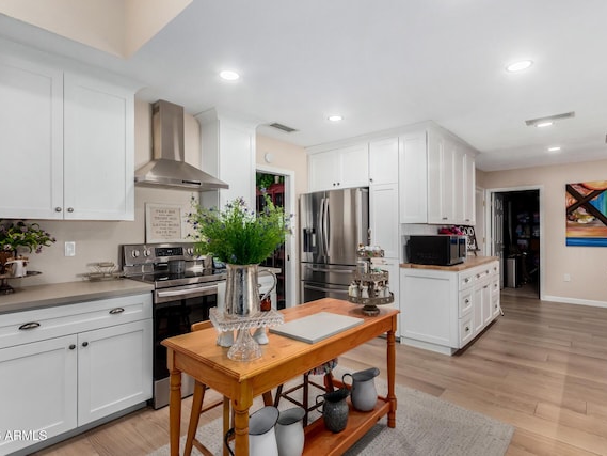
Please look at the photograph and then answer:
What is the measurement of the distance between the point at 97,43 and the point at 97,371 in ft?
7.06

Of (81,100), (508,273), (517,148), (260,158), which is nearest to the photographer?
(81,100)

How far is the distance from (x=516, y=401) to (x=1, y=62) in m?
4.23

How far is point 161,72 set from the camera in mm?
2503

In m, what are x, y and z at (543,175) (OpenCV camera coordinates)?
(4.34, -0.94, 5.88)

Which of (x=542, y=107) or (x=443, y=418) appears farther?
(x=542, y=107)

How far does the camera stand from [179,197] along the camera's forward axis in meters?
3.31

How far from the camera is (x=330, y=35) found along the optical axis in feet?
6.60

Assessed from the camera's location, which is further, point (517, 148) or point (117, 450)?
point (517, 148)

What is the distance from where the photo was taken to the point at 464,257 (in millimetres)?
4032

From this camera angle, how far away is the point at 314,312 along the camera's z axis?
2.12m

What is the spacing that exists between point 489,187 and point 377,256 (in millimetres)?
5600

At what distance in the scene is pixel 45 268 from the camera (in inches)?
97.9

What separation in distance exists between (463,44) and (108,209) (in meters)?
2.74

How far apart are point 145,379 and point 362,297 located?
5.57 ft

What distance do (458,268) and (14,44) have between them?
13.1ft

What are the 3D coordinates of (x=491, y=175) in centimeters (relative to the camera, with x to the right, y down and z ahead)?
(375, -104, 652)

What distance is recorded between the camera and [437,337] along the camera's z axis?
3494mm

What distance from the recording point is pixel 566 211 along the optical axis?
563 centimetres

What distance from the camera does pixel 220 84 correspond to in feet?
8.93

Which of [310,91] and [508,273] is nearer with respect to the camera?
[310,91]

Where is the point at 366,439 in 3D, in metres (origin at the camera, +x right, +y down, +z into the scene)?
(0.40, 1.32, 2.07)

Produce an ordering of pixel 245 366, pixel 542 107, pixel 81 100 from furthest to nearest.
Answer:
pixel 542 107 > pixel 81 100 > pixel 245 366
